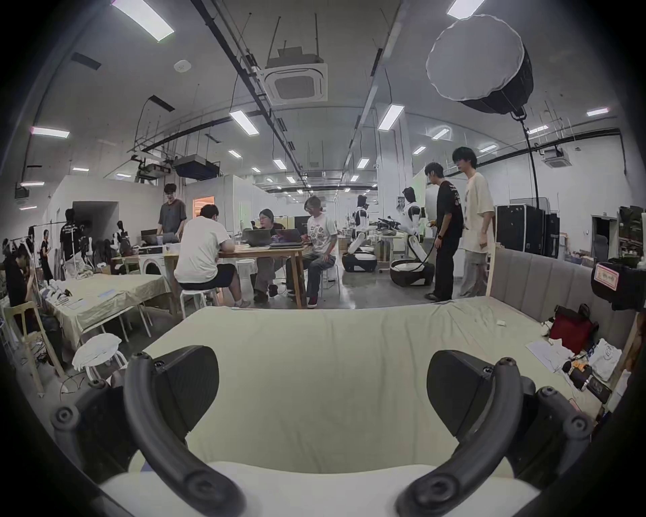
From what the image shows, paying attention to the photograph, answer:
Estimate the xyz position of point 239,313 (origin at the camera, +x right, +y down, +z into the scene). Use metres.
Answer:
(-0.488, 0.319, 1.018)

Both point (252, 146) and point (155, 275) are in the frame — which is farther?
point (252, 146)

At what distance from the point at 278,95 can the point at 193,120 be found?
4.061 meters

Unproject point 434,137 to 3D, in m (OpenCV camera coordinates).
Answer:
(4.224, -4.615, 5.509)

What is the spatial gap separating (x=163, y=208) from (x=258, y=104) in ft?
8.939

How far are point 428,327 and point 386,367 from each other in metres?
0.362

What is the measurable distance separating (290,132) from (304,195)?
275.1 cm

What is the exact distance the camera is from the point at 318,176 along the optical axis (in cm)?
806.6

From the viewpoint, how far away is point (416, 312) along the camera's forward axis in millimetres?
959

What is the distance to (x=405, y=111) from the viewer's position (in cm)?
486.8

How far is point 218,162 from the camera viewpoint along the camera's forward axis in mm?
6049

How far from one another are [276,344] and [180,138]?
317.66 inches

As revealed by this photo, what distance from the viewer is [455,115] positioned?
4313mm

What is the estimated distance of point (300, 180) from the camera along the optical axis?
26.113 ft

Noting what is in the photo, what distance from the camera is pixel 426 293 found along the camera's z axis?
2415 millimetres

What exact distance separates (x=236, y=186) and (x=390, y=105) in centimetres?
570.6

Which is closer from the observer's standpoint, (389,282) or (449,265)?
(449,265)

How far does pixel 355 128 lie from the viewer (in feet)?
18.758

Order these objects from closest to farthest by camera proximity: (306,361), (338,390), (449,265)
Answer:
(338,390), (306,361), (449,265)

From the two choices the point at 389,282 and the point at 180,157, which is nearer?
the point at 389,282

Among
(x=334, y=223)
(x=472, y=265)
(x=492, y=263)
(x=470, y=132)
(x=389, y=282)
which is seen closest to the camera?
(x=492, y=263)

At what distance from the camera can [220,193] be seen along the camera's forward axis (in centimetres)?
608.7

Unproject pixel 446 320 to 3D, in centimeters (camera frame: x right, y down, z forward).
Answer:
(63.8, 31.8, 82.9)
